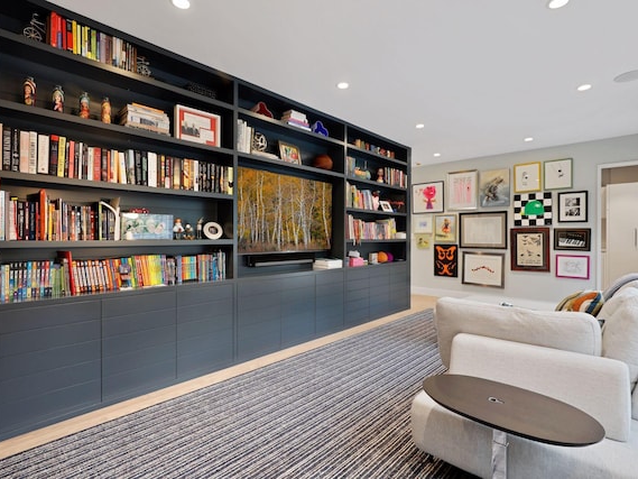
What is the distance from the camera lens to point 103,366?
2.27 m

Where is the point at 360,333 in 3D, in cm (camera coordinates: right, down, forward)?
(48, 110, 402)

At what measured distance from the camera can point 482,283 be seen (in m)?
6.15

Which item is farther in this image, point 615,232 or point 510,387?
point 615,232

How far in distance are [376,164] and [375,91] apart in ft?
6.04

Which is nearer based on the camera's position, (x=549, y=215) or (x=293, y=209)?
(x=293, y=209)

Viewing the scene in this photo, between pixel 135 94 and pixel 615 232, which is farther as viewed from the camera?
pixel 615 232

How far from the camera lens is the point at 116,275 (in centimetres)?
244

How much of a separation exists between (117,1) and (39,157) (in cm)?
105

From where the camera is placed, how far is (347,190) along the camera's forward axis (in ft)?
14.0

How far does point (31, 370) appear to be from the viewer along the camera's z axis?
200cm

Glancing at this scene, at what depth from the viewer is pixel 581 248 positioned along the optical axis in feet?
17.2

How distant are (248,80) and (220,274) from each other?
5.76 feet

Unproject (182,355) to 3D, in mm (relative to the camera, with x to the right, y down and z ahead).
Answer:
(-1065, 899, 2669)

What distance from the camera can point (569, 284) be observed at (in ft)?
17.6

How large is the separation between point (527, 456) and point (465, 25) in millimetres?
2483

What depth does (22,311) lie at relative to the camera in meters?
1.97

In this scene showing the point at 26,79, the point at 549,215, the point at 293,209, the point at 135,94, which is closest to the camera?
the point at 26,79

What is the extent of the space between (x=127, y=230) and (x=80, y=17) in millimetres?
1405

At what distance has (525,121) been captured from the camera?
14.0 ft

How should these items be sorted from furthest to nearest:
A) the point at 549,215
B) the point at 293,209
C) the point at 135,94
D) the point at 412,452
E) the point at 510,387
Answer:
the point at 549,215
the point at 293,209
the point at 135,94
the point at 412,452
the point at 510,387

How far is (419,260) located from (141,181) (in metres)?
5.65

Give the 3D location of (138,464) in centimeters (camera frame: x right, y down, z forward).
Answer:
(-90, 112, 170)
